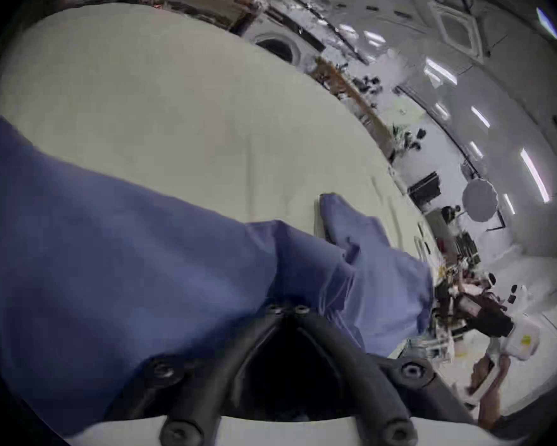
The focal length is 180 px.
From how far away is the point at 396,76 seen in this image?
3980 mm

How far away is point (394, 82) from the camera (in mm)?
4213

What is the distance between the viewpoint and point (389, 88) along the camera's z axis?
4.44 m

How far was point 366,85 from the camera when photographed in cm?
310.6

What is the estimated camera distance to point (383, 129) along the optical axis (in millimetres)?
1811

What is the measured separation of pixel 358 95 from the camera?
4.508ft
